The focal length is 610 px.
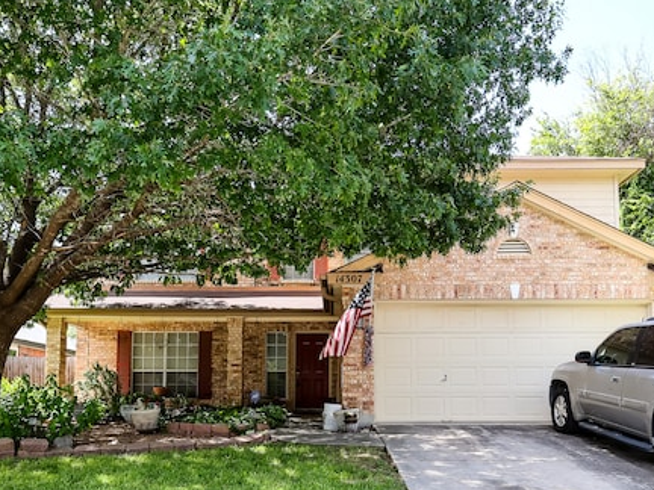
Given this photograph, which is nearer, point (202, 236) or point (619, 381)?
point (619, 381)

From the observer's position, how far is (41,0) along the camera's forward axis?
6.99 metres

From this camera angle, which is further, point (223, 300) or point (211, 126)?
point (223, 300)

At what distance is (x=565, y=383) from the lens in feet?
32.2

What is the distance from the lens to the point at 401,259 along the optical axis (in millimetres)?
8926

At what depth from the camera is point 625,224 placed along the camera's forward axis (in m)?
21.3

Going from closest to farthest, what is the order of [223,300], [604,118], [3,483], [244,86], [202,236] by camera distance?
[244,86] < [3,483] < [202,236] < [223,300] < [604,118]

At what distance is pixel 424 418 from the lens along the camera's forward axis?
36.0ft

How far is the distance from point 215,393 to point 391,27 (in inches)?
455

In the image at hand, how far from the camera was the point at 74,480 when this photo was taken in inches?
279

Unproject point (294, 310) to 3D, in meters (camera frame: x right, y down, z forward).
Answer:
(-0.75, 1.54, 14.19)

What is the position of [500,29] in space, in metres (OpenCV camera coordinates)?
(2.30, -2.85, 8.15)

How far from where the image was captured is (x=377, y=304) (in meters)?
11.1

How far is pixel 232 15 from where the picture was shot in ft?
22.9

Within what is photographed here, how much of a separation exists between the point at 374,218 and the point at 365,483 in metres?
3.16

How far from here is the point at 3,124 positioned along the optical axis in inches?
232

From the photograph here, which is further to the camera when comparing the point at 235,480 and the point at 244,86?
the point at 235,480

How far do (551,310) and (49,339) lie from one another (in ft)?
39.5

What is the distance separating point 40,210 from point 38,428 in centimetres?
405

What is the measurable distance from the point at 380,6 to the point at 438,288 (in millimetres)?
6181

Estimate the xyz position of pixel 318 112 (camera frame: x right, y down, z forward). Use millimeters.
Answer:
(-82, -1369, 6414)

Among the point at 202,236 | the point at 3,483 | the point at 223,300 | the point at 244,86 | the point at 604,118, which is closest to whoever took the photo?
the point at 244,86

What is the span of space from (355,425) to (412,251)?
12.4 ft
